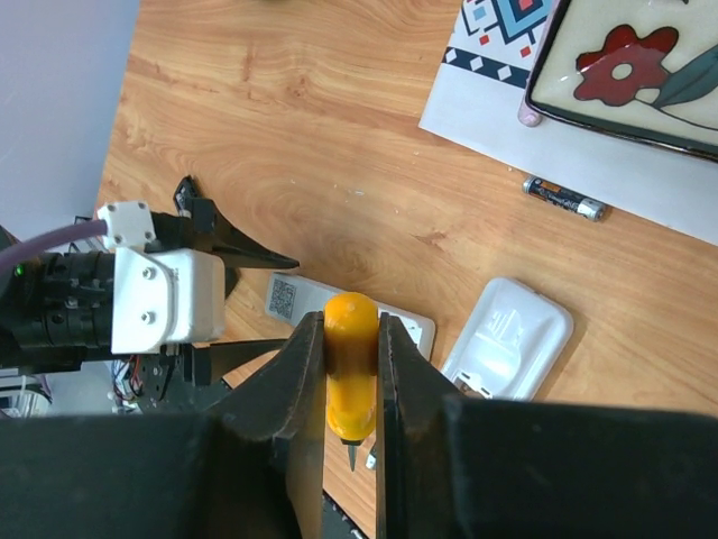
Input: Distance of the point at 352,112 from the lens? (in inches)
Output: Estimated at 14.3 in.
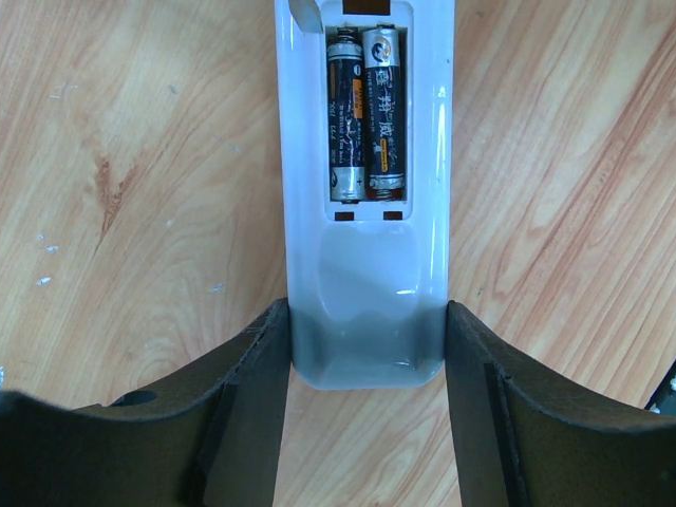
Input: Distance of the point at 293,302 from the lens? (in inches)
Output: Estimated at 5.3 in.
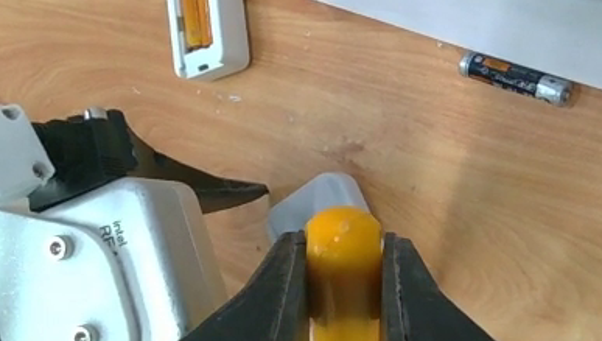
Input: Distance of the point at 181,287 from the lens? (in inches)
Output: Estimated at 5.8 in.
